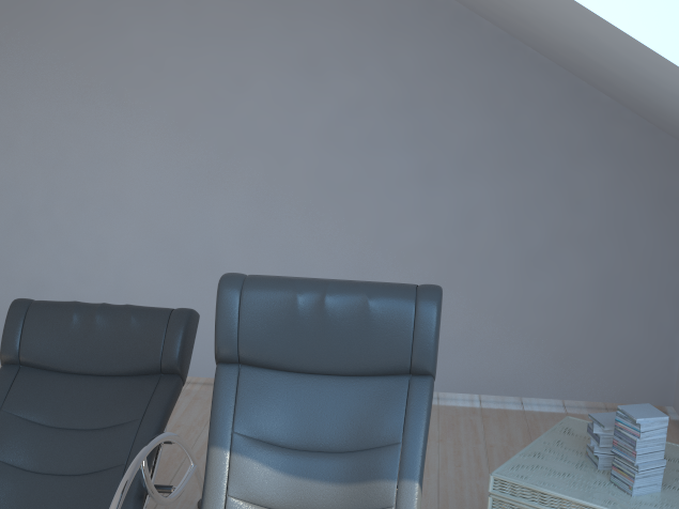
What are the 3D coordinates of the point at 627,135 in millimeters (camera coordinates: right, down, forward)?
(1579, -655, 5170)

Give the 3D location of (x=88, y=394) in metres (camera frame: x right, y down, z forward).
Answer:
(-0.96, 0.54, 3.68)

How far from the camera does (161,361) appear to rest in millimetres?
3713

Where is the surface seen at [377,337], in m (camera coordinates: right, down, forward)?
(0.12, 0.27, 3.05)

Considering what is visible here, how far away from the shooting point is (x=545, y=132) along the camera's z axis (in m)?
5.21

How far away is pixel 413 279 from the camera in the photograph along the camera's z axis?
5458 mm

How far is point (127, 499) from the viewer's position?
3287mm

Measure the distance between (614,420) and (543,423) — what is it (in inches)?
69.8

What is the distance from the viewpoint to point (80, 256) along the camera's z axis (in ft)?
18.4

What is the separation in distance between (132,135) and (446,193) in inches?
70.7

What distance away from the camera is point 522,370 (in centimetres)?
551

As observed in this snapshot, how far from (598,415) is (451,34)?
2.44 metres

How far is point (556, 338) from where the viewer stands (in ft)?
17.9

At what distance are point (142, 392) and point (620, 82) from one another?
225 centimetres

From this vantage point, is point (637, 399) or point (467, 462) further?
point (637, 399)

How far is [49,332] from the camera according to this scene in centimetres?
379

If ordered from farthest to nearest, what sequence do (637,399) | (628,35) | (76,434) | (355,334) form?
(637,399) → (76,434) → (355,334) → (628,35)

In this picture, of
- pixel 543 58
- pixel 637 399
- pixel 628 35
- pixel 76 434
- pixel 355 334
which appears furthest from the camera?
pixel 637 399

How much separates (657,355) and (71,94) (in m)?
3.65

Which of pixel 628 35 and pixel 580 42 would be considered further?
pixel 580 42

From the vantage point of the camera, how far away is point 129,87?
5.39 meters

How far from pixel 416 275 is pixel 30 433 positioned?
2.54m

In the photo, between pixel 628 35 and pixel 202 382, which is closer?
pixel 628 35
